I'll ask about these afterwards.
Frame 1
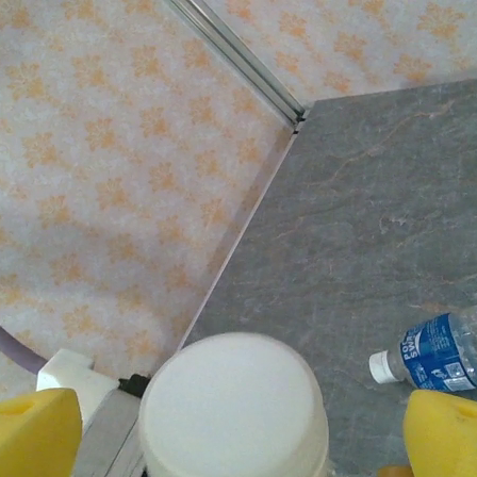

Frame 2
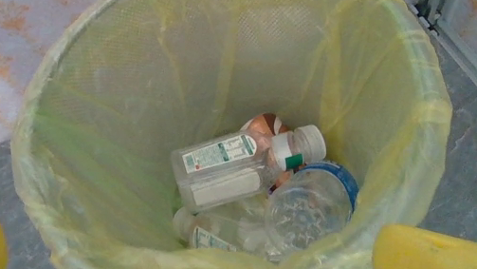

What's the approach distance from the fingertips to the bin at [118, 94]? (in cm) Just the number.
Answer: 25.1
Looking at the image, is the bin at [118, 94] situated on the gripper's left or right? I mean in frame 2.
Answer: left
